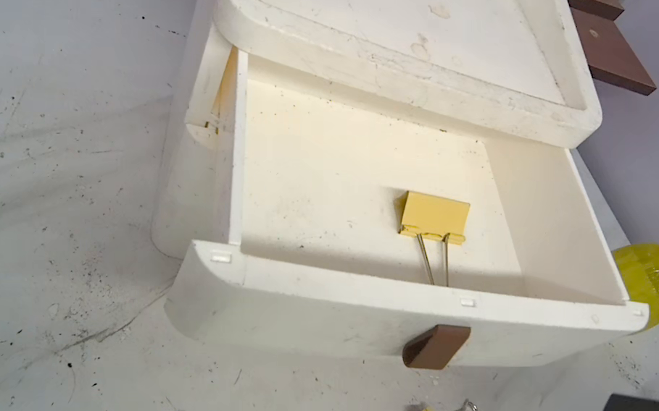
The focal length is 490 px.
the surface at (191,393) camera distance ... 15.2 inches
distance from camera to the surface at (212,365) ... 15.8 inches
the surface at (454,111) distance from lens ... 12.1 inches
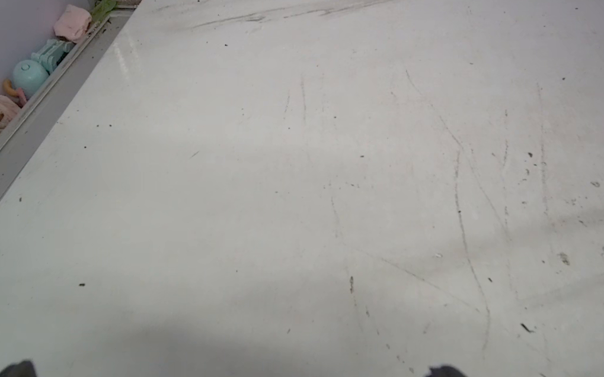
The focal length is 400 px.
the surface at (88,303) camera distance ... 7.0 inches
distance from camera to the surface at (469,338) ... 7.1 inches
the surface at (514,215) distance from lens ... 8.6 inches
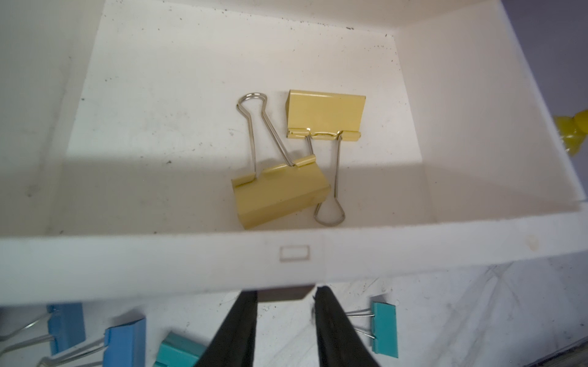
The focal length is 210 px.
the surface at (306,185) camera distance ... 4.3 inches
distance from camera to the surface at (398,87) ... 6.1 inches
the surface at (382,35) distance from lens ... 6.2 inches
